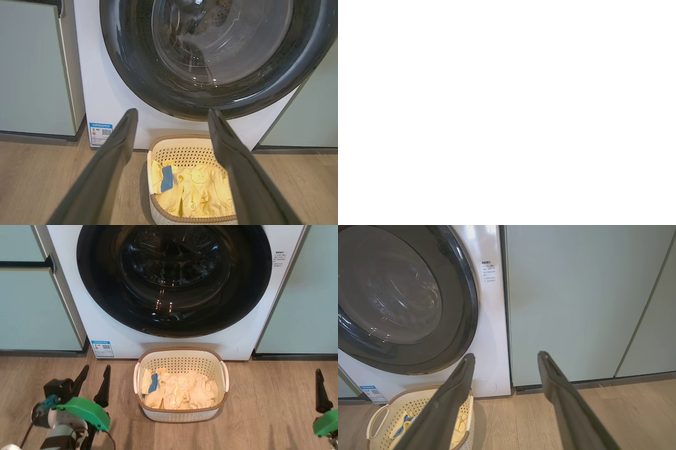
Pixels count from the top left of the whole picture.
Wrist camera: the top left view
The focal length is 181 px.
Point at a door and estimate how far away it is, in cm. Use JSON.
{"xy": [131, 51], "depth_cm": 39.2}
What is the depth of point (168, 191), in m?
0.47
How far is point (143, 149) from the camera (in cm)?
64.3
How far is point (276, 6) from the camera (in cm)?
37.8
